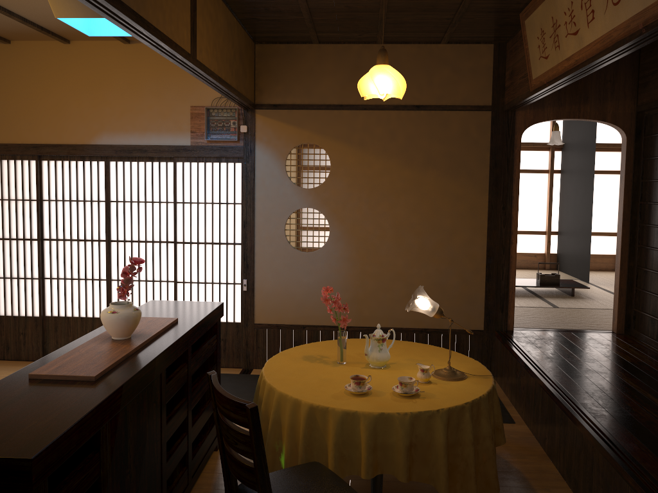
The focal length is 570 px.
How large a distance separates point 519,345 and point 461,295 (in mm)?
722

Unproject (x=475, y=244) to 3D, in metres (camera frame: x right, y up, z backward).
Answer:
(1.34, -0.14, -5.22)

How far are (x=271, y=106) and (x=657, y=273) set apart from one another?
11.9ft

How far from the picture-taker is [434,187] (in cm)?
520

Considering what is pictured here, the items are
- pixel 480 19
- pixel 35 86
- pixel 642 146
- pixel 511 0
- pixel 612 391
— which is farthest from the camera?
pixel 35 86

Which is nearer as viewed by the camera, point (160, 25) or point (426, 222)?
point (160, 25)

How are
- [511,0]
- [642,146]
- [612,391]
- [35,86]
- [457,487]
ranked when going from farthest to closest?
[35,86] → [642,146] → [511,0] → [612,391] → [457,487]

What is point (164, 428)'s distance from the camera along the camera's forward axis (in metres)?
2.70

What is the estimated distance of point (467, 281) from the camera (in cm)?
524

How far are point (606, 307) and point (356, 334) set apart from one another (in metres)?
3.03

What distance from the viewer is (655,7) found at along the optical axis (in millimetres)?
2422

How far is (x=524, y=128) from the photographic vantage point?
5.11 metres

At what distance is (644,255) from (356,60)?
3078 mm

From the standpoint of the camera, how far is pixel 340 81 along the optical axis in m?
5.18

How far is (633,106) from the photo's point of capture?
504 centimetres

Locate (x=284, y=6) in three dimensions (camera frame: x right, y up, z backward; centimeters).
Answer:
(-32, 163, -415)

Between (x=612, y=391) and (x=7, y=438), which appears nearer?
(x=7, y=438)

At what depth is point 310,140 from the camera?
5.23 meters

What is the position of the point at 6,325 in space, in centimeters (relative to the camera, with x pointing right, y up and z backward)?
(-314, -94, -556)

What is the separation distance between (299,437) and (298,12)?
305cm

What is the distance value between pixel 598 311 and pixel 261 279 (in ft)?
12.1

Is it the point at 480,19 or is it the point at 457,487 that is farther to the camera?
the point at 480,19

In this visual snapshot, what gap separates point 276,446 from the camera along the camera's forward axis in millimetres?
2925
